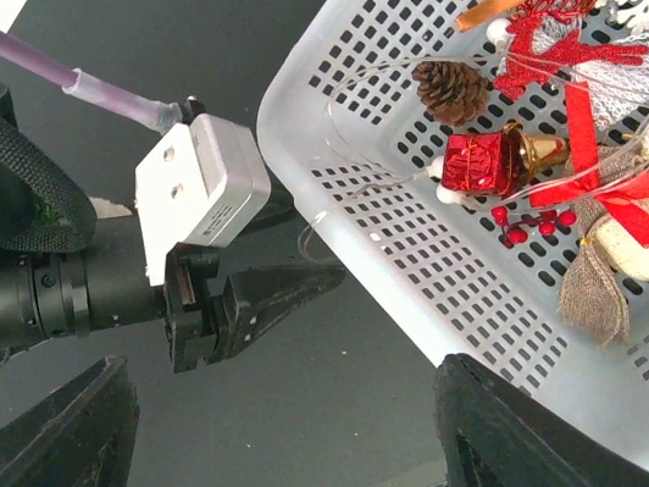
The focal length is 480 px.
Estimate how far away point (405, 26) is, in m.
0.291
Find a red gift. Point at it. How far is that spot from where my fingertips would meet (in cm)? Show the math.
Where the fingertips would meet: at (286, 380), depth ≈ 9.6 cm
Red gift: at (481, 166), depth ≈ 27.7 cm
Ahead = object depth - fingertip depth = 27.7 - 9.6 = 18.1 cm
Right of the fingertips ≈ 11.9 cm
Down from the fingertips ≈ -6.1 cm
Total distance = √(ahead² + right² + down²) = √(18.1² + 11.9² + (-6.1)²) = 22.5 cm
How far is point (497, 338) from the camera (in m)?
0.243
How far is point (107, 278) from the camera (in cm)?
22.0
